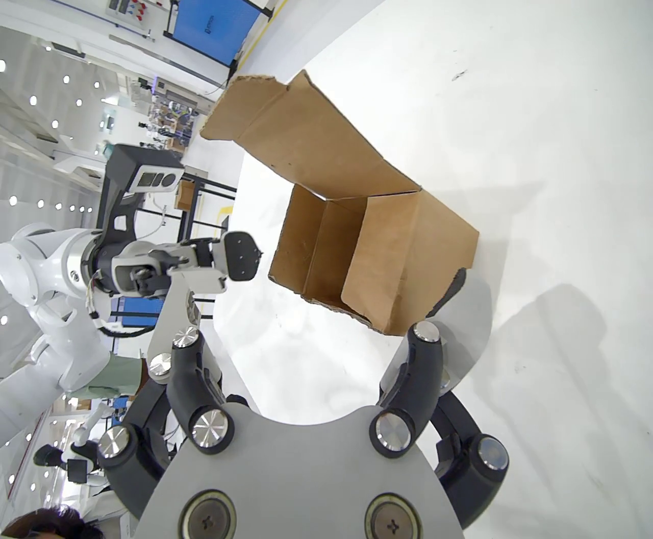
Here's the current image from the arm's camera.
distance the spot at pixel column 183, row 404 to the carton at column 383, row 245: 12cm
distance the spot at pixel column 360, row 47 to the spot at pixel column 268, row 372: 48cm
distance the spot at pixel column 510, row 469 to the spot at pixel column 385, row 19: 44cm
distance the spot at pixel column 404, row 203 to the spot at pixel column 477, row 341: 9cm
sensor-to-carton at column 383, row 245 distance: 15cm
